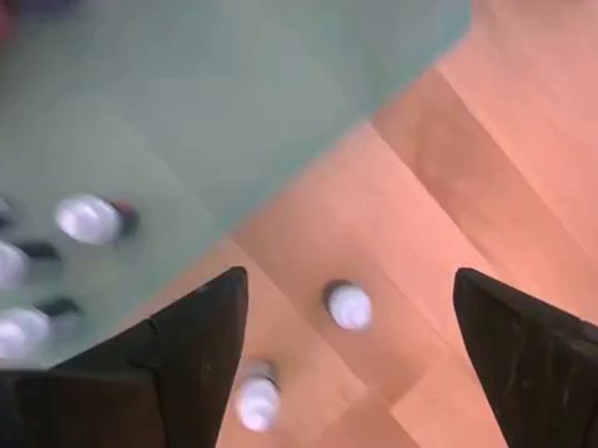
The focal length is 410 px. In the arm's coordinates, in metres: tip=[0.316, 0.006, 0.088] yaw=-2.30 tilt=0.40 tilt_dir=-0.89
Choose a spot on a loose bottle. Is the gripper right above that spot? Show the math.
Loose bottle: at (347, 305)
Where the gripper would land: (327, 267)
Gap right in the picture ~ 0.007 m
Gap up in the picture ~ -0.015 m
Picture right, in the arm's axes = (cos(yaw), sin(yaw)) = (cos(-2.30), sin(-2.30)) = (-0.666, -0.746)
Picture up, in the arm's axes = (-sin(yaw), cos(yaw)) = (0.746, -0.666)
Move = gap right * picture right + gap up * picture up = 0.007 * (-0.666, -0.746) + (-0.015) * (0.746, -0.666) = (-0.016, 0.005) m
Goal = tip + move = (0.316, 0.006) + (-0.016, 0.005) = (0.300, 0.011) m
Length of the move = sqrt((-0.016)**2 + 0.005**2) = 0.017 m
Lined up (within 0.02 m)? 0.017 < 0.02, so yes
